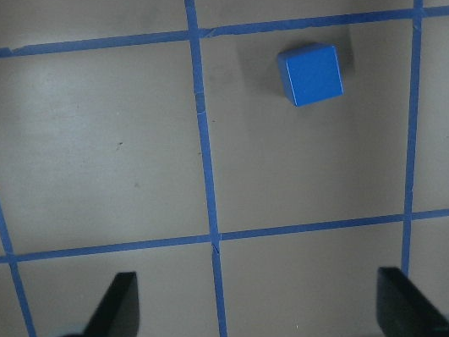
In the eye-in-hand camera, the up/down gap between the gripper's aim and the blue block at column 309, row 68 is 0.10 m up.
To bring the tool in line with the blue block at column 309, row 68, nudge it right.
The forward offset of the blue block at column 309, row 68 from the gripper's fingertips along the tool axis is 0.23 m.
